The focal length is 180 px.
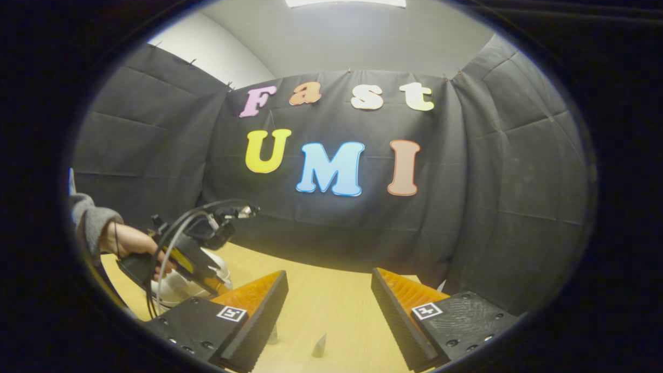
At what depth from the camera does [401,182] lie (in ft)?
2.41

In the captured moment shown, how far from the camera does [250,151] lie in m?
0.94

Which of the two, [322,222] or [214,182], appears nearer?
[322,222]

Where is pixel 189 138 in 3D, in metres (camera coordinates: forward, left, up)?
(0.879, 1.026, 0.413)

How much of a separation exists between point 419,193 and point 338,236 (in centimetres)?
43.9

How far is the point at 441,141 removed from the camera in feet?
2.31

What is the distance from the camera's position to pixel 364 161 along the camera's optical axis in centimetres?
78.4

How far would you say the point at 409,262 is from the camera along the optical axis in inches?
26.68

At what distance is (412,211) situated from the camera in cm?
70.9

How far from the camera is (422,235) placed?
26.81 inches

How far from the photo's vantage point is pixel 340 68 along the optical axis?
74.99 inches

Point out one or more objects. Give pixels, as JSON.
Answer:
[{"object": "suitcase", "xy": [179, 288]}]

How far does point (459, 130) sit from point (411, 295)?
0.96m

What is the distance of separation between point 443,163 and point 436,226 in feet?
1.12

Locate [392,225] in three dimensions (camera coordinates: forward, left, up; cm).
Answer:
(72.2, -27.7, -19.9)

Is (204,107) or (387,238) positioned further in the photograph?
(204,107)

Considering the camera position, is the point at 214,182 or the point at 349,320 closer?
the point at 349,320

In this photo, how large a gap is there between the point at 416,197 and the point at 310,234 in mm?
536
